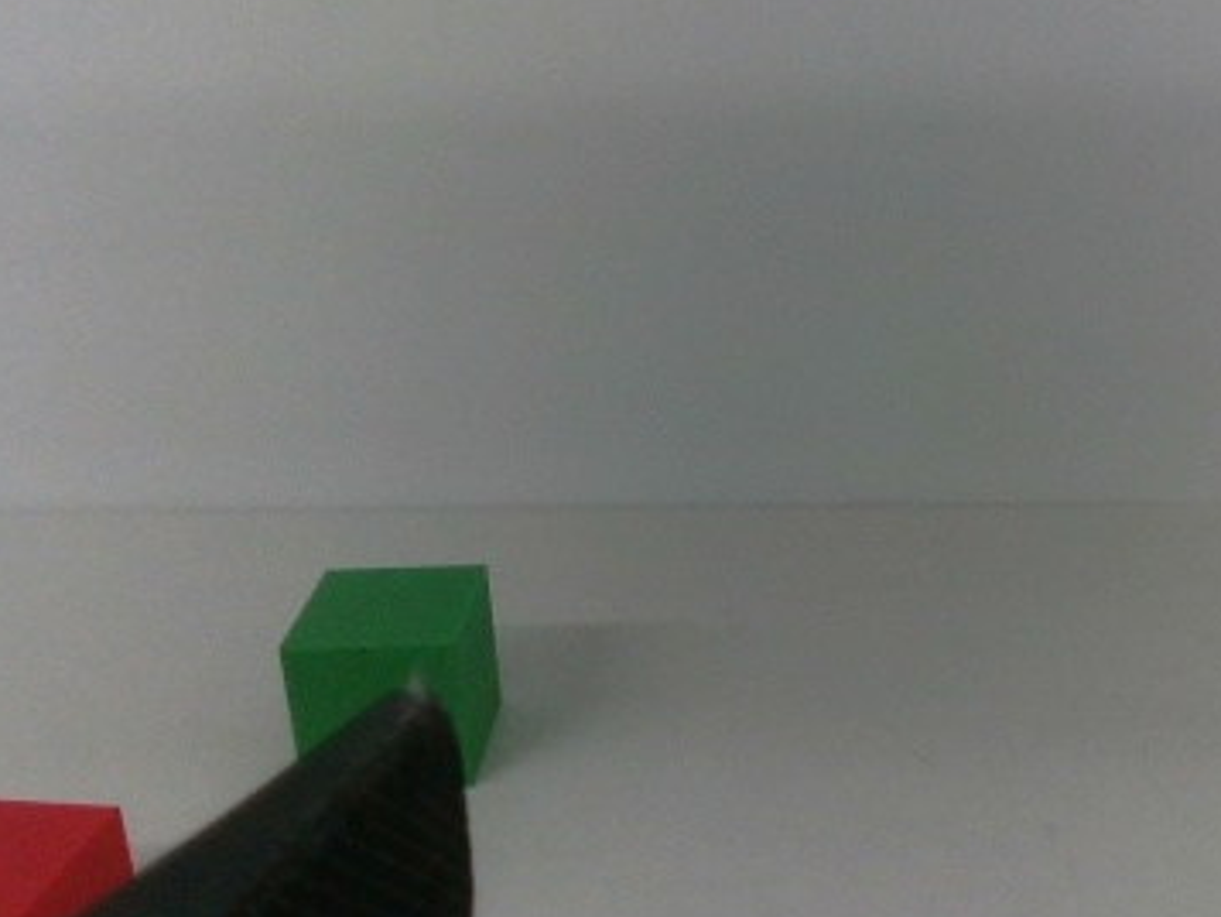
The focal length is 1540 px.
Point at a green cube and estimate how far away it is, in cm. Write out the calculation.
Location: (391, 665)
Edges: (285, 675), (497, 675)
Apparent size = 497 - 285 = 212 px
Physical size: about 6.5 cm
Depth = focal length * physical size / apparent size = 1540 * 6.5 / 212 = 47.2 cm
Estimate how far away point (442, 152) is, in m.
0.615
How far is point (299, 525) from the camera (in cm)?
66.0
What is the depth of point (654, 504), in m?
0.672
